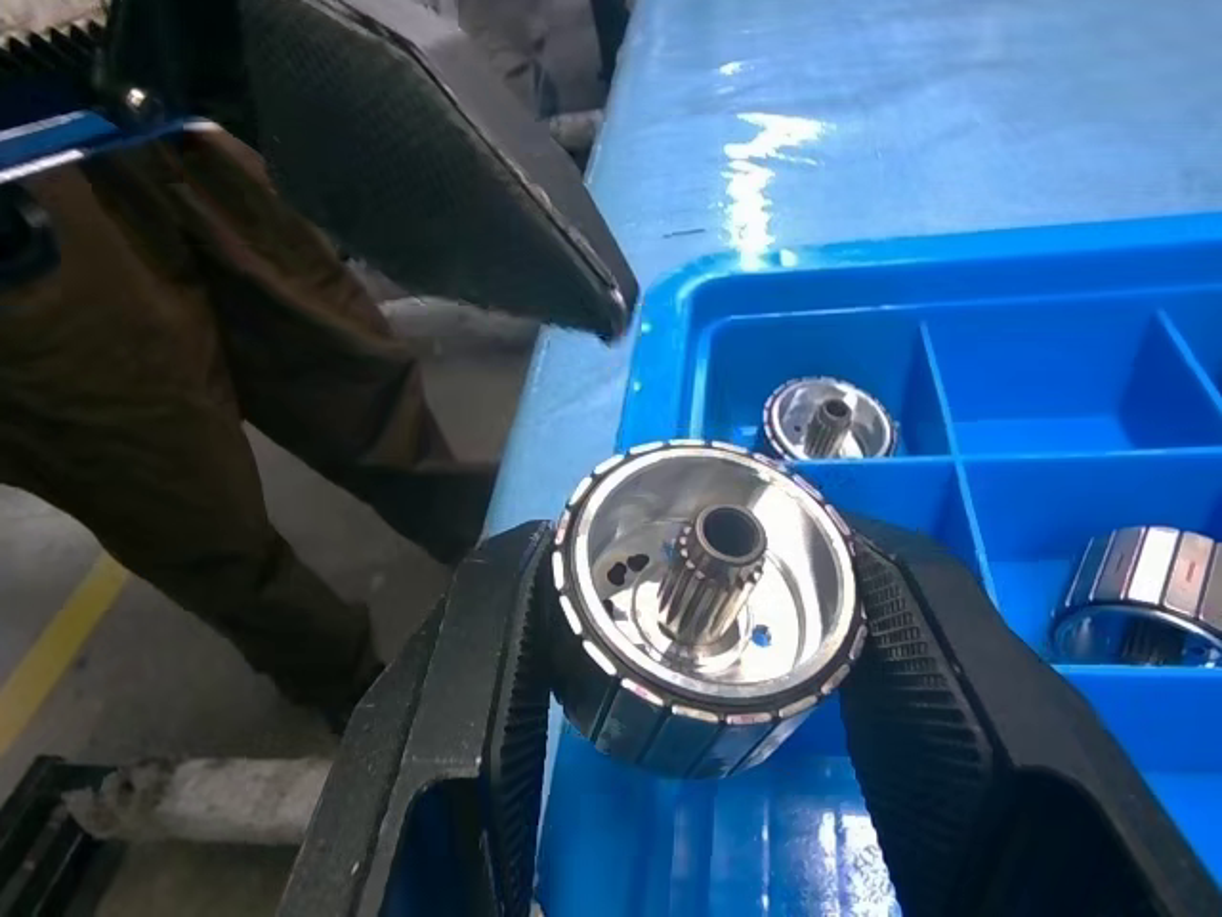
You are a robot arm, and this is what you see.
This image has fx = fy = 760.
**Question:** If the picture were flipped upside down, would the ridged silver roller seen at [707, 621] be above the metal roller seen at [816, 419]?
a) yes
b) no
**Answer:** a) yes

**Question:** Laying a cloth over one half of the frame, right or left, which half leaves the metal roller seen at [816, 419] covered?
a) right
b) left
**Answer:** a) right

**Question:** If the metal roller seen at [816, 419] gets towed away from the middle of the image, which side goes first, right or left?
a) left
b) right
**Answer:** b) right

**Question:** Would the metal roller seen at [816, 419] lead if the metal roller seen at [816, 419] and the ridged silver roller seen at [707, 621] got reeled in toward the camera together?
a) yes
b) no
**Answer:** b) no

